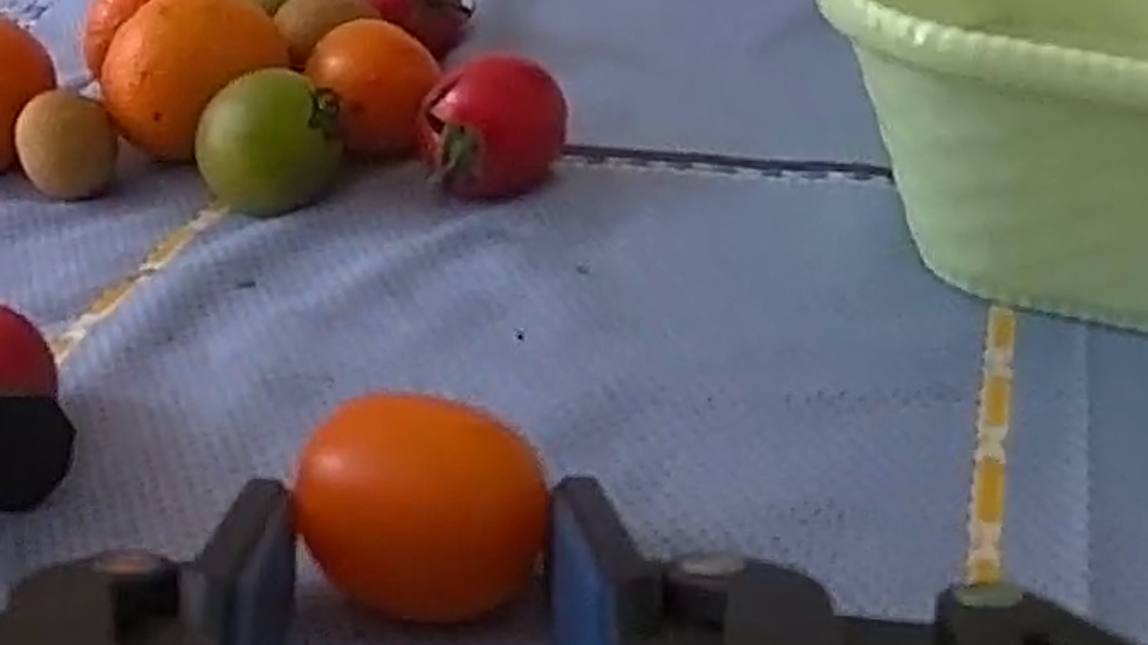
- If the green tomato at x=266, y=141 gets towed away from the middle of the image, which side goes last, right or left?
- right
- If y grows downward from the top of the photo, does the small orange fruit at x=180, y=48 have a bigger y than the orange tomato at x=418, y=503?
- no
